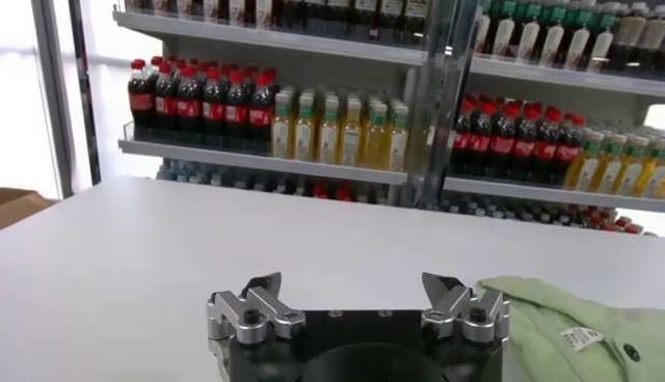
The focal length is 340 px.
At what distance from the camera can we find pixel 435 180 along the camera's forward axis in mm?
966

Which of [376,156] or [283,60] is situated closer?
[376,156]

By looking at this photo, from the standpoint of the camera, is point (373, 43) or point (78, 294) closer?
point (78, 294)

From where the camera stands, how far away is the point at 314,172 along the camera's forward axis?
1.064 metres

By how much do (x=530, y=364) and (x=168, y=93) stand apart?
41.80 inches

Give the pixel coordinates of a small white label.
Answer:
(580, 337)

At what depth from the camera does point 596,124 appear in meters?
1.234

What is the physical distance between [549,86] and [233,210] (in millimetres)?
1355

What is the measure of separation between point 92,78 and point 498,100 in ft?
5.999

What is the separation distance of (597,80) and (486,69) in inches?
13.26

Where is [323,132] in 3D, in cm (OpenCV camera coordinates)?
(-2.7, -19.4, 104.0)

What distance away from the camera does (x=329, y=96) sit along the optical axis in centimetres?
108.2

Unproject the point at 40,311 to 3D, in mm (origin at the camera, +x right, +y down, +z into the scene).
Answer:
(-250, 99, 290)

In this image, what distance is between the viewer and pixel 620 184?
1.099 metres

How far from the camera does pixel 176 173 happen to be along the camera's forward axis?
1.255m

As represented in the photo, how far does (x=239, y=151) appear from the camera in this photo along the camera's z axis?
1.057 m

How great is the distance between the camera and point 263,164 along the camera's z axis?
1.047m

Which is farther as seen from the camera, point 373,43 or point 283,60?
point 283,60
